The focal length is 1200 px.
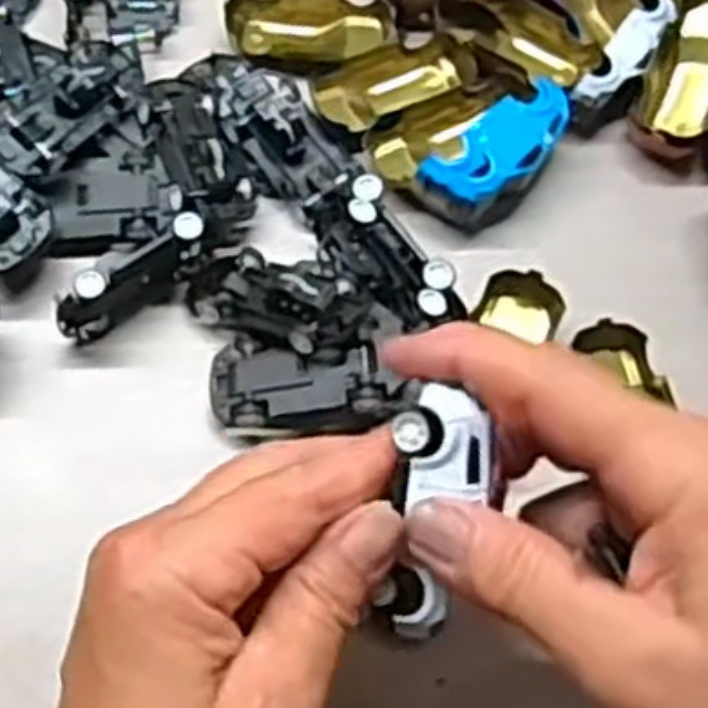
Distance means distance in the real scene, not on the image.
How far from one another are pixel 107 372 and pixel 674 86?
0.811ft

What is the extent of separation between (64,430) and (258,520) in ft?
0.42

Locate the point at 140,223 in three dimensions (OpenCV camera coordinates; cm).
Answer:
(-7.5, -4.6, 41.4)

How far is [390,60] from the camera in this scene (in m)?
0.46

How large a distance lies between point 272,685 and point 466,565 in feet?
0.17

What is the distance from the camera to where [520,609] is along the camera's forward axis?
0.28 m

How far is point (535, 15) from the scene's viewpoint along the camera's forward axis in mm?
467

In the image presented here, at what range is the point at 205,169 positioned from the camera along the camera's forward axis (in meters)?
0.41

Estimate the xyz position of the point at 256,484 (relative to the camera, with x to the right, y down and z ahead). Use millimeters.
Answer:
(-24, 30, 296)

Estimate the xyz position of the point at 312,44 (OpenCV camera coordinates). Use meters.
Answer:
(-0.016, -0.123, 0.463)

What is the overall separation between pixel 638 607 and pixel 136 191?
22.3 centimetres

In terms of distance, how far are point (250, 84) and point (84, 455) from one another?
5.87 inches

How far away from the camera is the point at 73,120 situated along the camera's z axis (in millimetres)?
410

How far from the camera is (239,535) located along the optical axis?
0.28 metres

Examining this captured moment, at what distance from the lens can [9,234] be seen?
1.296 ft

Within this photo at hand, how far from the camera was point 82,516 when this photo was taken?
0.38m

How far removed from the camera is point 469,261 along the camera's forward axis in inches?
17.16
